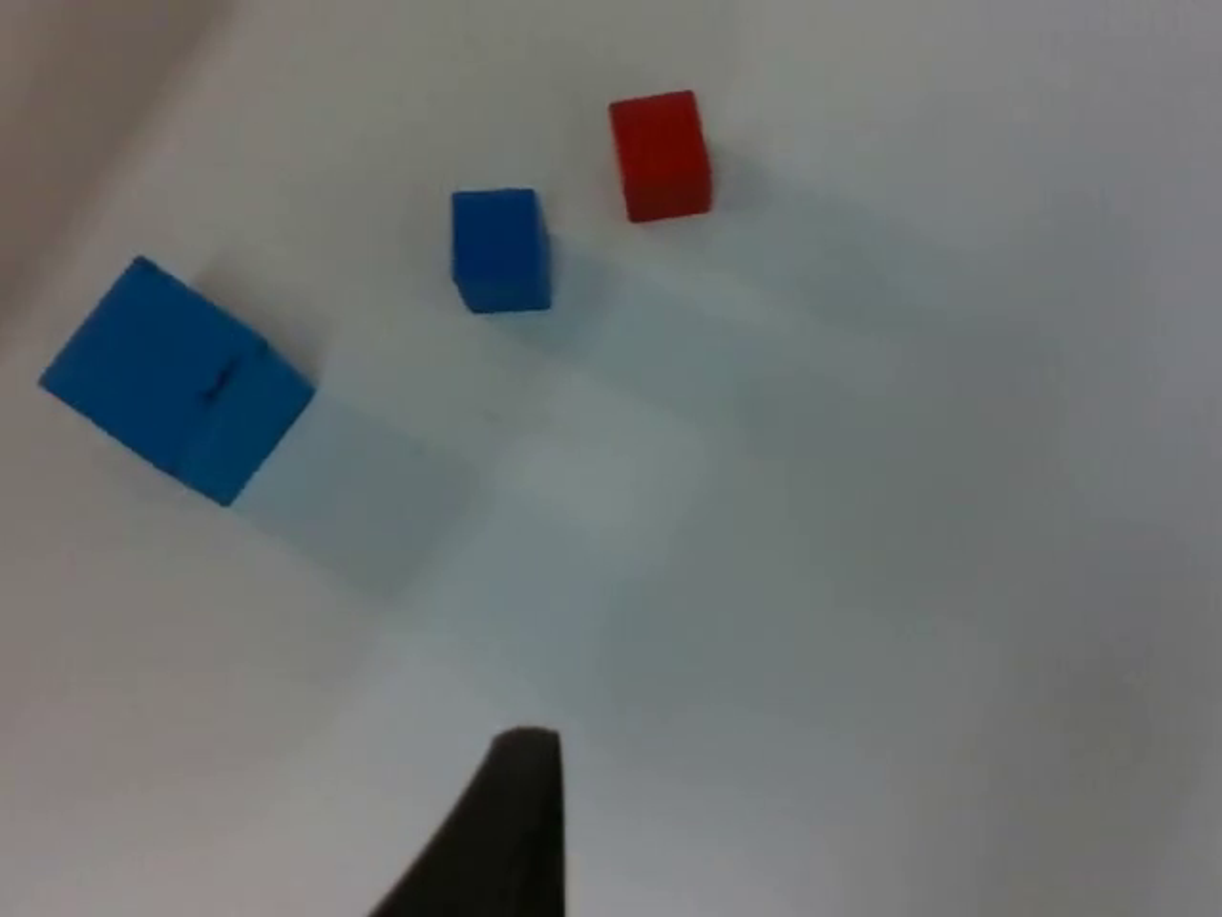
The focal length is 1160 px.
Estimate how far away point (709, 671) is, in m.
0.361
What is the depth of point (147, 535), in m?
0.384
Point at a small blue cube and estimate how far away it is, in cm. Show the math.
Location: (503, 249)
Opposite edges: (502, 190), (502, 312)
Apparent span = 312 - 190 = 122 px
Real span ≈ 4.0 cm
Depth = focal length × real span / apparent span = 1160 × 4.0 / 122 = 38.0 cm
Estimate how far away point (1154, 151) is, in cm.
40.0
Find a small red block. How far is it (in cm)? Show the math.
Location: (659, 134)
Opposite edges: (653, 95), (673, 216)
Apparent span = √((673 - 653)² + (216 - 95)²) = 123 px
Real span ≈ 3.9 cm
Depth = focal length × real span / apparent span = 1160 × 3.9 / 123 = 36.8 cm
